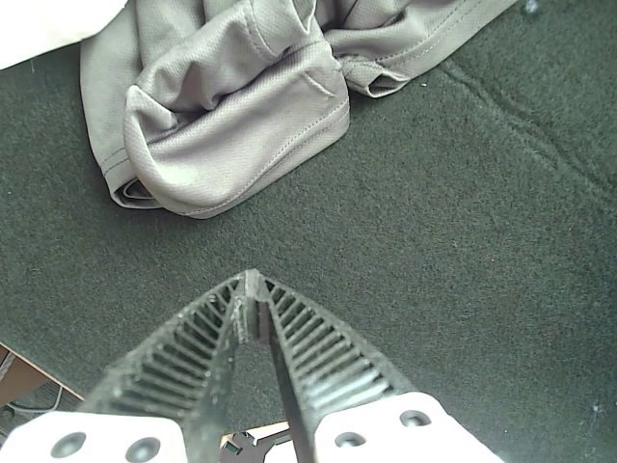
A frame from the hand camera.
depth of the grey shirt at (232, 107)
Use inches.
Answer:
About 7.9 in.
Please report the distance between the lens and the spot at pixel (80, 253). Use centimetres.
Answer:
Somewhere near 26.2 cm.
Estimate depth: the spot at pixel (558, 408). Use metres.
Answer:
Roughly 0.257 m from the viewpoint.
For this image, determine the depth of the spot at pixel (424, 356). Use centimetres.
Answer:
Its depth is about 26.1 cm.
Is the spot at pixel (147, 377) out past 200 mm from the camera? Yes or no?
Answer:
no
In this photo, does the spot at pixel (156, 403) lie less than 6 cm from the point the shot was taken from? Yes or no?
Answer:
no
